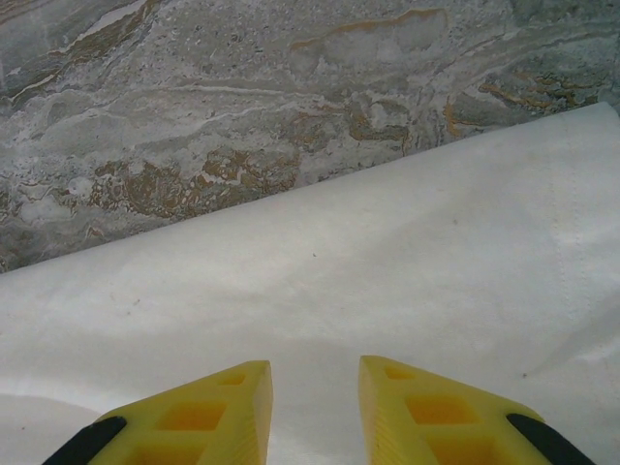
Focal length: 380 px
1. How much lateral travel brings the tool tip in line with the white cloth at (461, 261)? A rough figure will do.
6 centimetres right.
